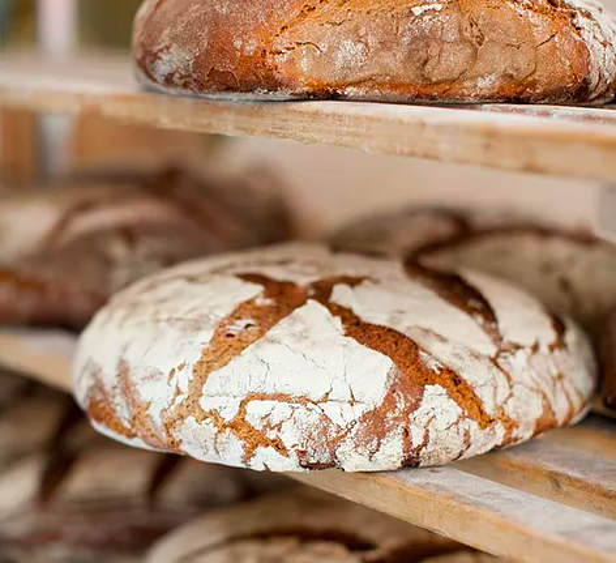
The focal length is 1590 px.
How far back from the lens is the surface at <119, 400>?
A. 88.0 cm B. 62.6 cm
A
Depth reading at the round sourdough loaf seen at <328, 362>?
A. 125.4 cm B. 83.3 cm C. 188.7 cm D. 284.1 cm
B
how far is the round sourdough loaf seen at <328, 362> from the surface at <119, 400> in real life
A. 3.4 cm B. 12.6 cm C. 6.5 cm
B
